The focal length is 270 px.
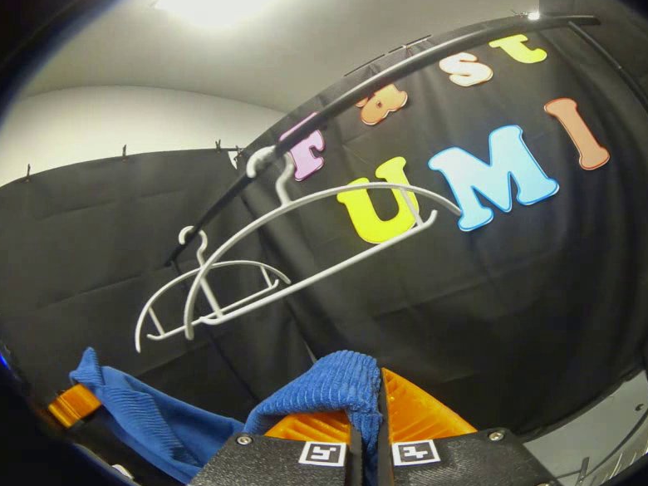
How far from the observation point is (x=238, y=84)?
186.1 cm

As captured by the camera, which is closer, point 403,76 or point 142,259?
point 403,76

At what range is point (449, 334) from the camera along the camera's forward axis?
2.458 ft

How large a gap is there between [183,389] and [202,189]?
0.974 m

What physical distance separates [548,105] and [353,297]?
1.063m

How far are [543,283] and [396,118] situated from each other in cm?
84.3

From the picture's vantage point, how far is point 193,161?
3.925 ft

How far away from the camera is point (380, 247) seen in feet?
1.077

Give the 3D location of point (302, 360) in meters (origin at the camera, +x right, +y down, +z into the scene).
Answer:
(-0.111, 0.577, 1.066)

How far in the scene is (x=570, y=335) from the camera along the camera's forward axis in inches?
20.80

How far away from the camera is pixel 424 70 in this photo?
2.648 feet

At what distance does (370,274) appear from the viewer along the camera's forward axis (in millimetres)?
923

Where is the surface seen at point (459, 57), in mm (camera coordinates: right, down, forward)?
(484, -854, 707)

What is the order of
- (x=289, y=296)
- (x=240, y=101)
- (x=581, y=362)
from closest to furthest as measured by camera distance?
(x=581, y=362) → (x=289, y=296) → (x=240, y=101)

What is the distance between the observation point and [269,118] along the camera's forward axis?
244.3cm

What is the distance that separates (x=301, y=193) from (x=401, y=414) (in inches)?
43.71

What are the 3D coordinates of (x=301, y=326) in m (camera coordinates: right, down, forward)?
(-0.109, 0.411, 1.108)

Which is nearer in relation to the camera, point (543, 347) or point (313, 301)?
point (543, 347)

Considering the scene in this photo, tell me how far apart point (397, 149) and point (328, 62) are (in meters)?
1.749

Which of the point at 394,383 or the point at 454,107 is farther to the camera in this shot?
the point at 454,107

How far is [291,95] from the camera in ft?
7.420

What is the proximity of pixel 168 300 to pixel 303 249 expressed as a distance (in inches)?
23.76

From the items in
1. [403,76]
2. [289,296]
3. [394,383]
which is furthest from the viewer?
[289,296]
